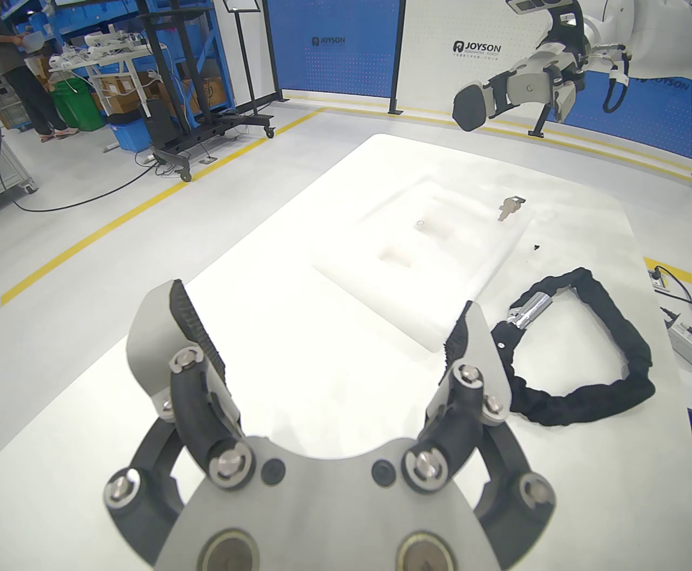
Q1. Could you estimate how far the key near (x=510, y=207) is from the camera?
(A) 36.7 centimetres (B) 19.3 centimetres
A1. (A) 36.7 centimetres

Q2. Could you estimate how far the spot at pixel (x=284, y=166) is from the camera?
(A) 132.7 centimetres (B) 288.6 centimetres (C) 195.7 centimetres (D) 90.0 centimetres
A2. (C) 195.7 centimetres

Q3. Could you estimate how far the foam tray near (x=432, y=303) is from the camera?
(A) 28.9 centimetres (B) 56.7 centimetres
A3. (A) 28.9 centimetres

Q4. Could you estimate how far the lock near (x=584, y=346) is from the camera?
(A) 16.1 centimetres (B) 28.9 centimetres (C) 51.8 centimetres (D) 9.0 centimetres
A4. (B) 28.9 centimetres

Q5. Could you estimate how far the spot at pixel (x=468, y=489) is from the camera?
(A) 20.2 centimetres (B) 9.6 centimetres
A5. (A) 20.2 centimetres

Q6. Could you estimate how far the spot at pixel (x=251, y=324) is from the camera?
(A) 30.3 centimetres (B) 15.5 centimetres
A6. (A) 30.3 centimetres

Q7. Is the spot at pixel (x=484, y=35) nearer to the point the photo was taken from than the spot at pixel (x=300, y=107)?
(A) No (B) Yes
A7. (B) Yes

